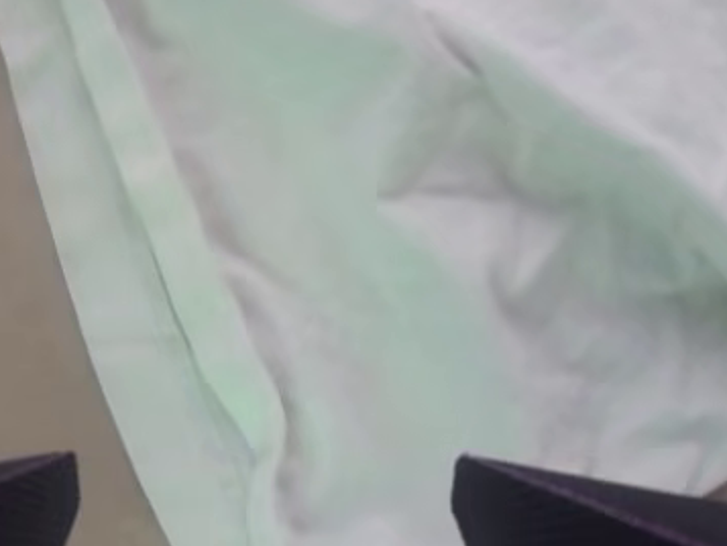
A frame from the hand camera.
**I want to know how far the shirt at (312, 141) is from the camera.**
About 232 mm.

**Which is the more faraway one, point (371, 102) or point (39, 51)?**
Point (371, 102) is deeper.

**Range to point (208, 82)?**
About 225 mm from the camera.

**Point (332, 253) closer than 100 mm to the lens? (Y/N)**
N.

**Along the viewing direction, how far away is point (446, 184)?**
Roughly 245 mm from the viewpoint.

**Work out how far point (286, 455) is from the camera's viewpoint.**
Estimated at 214 mm.

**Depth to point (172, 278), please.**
I'd say 211 mm.

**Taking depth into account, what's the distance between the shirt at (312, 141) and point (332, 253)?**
approx 39 mm

